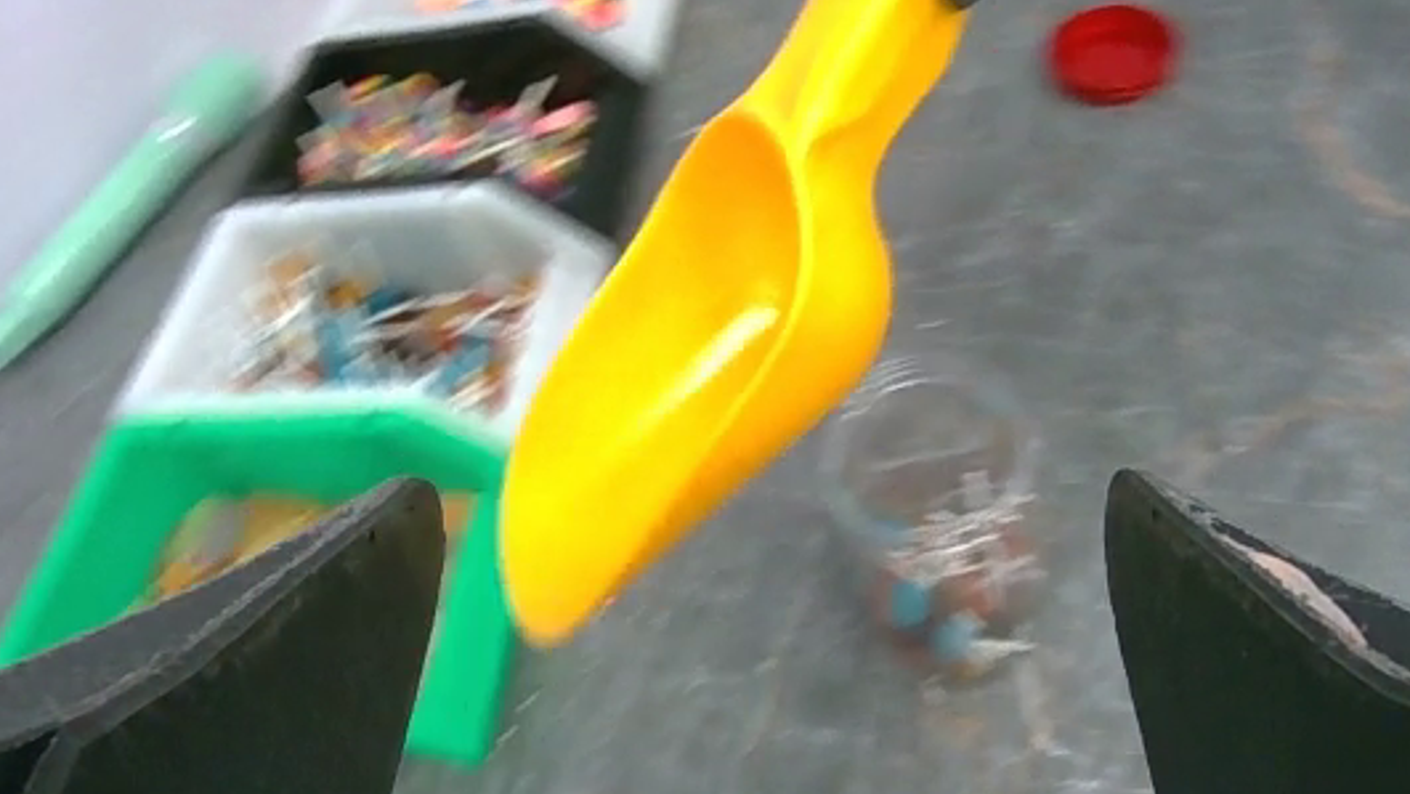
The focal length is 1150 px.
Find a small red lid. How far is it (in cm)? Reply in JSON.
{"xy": [1111, 54], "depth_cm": 58.0}
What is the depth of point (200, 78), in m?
0.696
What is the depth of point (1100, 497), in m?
0.445
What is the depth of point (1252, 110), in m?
0.546
